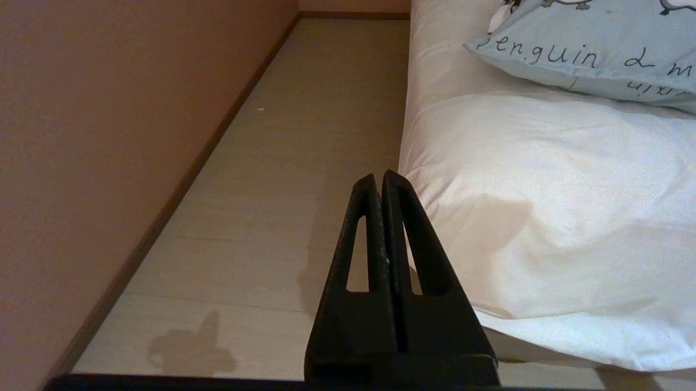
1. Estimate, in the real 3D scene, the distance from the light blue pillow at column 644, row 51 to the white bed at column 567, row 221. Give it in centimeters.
The Euclidean distance from the light blue pillow at column 644, row 51 to the white bed at column 567, row 221 measures 20.1 cm.
